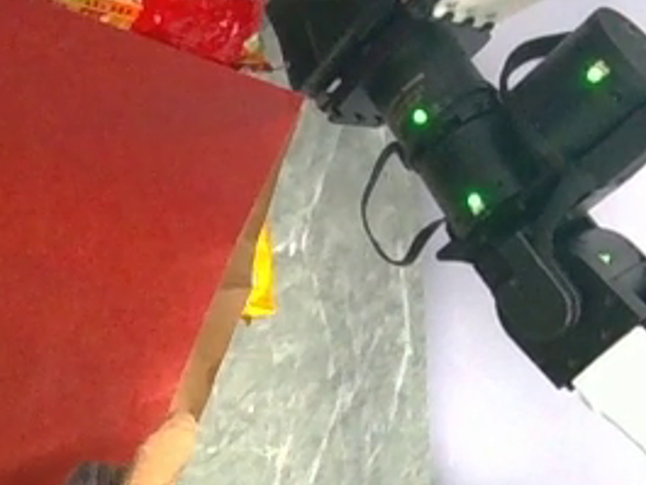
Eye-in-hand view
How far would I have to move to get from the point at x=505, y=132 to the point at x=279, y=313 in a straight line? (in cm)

23.6 centimetres

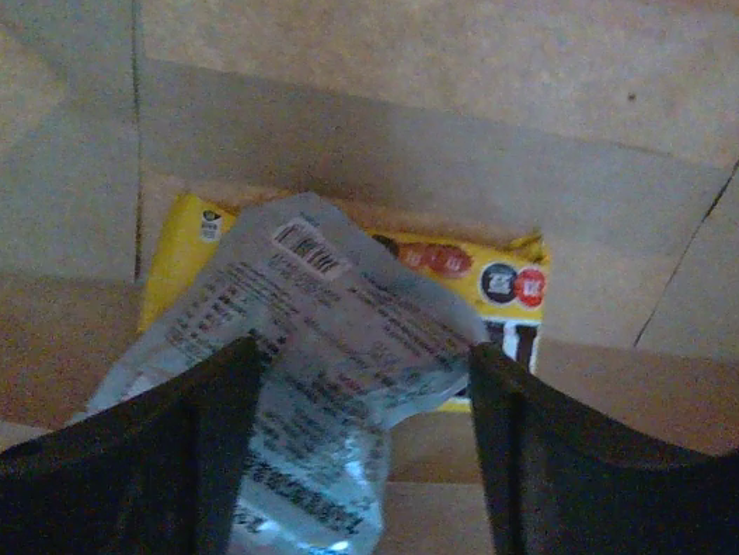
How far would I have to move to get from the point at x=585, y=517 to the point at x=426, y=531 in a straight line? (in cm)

10.7 centimetres

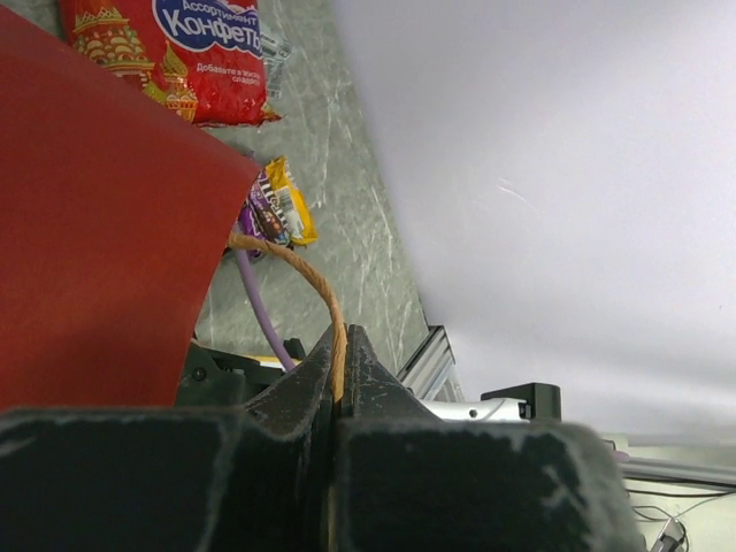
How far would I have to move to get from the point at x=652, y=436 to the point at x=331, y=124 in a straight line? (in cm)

80.7 centimetres

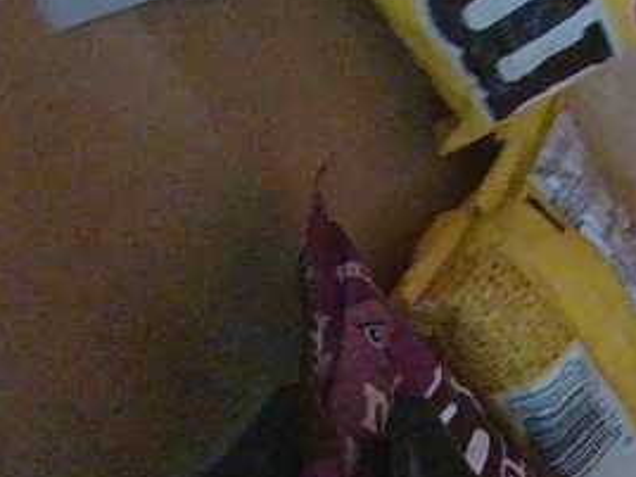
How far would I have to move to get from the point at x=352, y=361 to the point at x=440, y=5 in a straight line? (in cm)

6.4 centimetres

